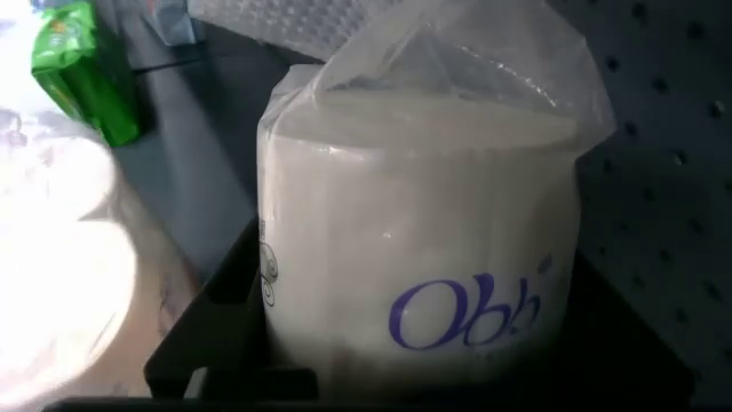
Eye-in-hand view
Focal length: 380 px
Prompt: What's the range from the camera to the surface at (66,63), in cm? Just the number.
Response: 36.1

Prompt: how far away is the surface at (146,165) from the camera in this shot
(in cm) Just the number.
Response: 45.2

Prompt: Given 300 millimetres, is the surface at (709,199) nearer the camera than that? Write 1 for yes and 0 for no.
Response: 1

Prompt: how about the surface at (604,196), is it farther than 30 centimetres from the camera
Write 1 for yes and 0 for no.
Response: 0

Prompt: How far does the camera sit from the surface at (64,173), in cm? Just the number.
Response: 19.5

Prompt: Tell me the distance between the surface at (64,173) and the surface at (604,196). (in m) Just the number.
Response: 0.276

